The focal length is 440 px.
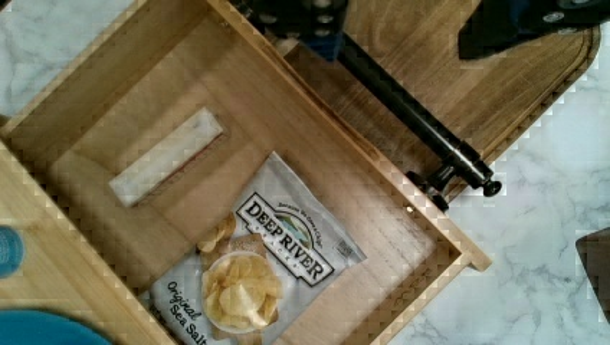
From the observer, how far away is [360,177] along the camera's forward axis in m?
0.444

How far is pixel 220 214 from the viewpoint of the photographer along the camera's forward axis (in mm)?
445

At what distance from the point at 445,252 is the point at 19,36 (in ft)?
1.650

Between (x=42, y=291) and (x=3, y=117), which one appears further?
(x=3, y=117)

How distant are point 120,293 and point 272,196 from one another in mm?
152

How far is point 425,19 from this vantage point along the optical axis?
45.8 cm

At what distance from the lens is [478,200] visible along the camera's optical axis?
440 mm

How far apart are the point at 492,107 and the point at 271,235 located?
9.89 inches

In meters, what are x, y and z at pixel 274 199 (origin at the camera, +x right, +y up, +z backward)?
(-0.035, -0.030, -0.416)

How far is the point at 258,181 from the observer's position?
1.392 ft

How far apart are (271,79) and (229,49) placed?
0.055m

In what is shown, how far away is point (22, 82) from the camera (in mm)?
487

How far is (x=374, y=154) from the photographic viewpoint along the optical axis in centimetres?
35.2

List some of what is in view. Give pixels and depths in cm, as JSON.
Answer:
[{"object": "black bar handle", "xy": [410, 114], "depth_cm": 37.8}, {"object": "small wooden strip", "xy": [166, 154], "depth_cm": 41.2}]

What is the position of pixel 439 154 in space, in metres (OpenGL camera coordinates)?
(0.109, 0.011, -0.378)

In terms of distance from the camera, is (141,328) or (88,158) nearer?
(141,328)

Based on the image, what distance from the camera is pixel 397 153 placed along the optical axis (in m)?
0.446

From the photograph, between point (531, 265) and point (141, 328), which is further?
point (531, 265)
